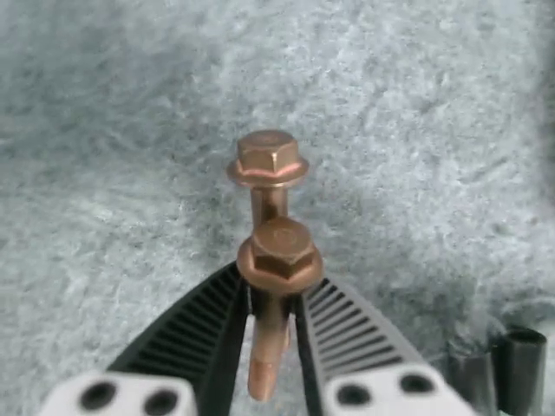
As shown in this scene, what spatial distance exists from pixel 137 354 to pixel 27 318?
0.118m

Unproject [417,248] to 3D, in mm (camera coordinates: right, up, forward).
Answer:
(61, -18, 172)

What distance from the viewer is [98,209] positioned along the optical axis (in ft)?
0.552

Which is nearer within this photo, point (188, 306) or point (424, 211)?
point (188, 306)

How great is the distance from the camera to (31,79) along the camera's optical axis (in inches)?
6.42

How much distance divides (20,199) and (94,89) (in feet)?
0.186

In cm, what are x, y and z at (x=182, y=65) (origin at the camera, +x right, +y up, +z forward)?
(-4.0, 6.0, 16.4)

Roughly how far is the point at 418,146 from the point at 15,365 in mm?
202

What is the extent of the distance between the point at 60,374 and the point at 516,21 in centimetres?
25.0

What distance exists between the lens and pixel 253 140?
0.103 metres

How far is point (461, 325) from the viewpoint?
17.5 centimetres

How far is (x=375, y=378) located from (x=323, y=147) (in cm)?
11.0

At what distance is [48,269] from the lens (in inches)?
6.71

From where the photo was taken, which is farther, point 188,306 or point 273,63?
point 273,63

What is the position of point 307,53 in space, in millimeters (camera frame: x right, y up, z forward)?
(12, 65, 164)

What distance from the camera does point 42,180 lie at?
0.548 ft

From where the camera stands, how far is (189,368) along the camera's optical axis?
3.36 inches

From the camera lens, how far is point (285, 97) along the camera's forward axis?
166mm

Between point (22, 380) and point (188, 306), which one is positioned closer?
point (188, 306)

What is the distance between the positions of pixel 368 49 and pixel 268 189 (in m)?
0.097

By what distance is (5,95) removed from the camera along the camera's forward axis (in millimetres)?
164
